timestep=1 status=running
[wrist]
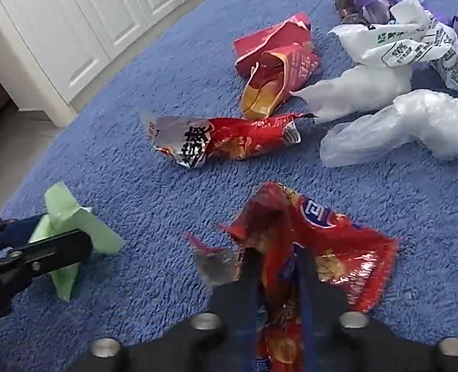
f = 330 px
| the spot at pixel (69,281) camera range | 19.0cm |
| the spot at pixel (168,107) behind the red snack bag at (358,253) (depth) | 16.1cm |
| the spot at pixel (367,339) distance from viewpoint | 6.6cm |
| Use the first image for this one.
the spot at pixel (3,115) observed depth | 254.3cm |
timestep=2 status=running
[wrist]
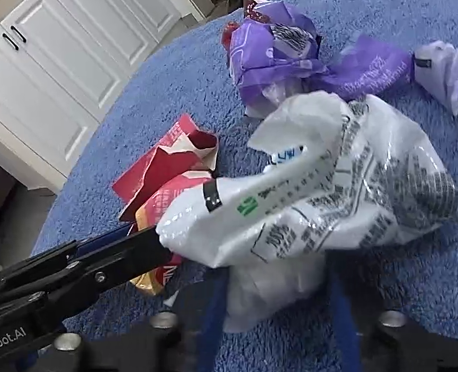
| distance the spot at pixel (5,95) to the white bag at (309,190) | 167.6cm |
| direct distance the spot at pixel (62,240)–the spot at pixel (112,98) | 165.7cm |
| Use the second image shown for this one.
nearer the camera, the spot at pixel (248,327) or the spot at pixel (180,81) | the spot at pixel (248,327) |
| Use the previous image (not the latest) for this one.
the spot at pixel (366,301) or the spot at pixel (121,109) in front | the spot at pixel (366,301) |
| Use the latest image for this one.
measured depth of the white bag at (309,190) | 9.1cm |
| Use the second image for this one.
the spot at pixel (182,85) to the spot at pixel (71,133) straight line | 149.3cm |
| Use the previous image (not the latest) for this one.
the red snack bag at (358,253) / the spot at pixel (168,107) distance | 22.0cm |
